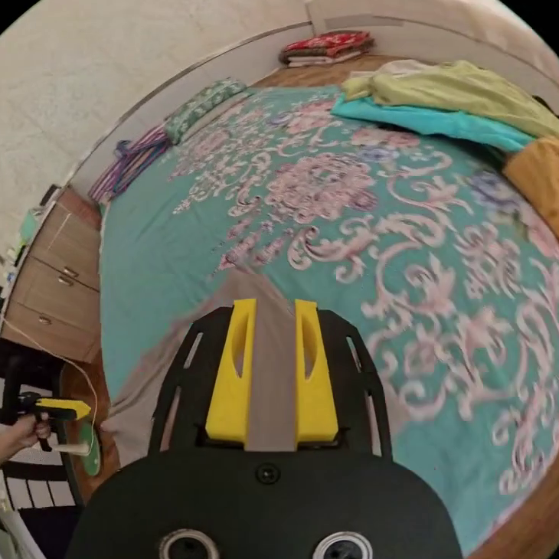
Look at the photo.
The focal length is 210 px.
Measure the surface at 95,391 to the surface at 276,237, straight line. Answer: Around 178.0 cm.
camera to the surface at 99,240 distance pls Answer: Maybe 92.9 cm.
distance camera the surface at 374,285 Answer: It's roughly 26.8 cm from the lens.
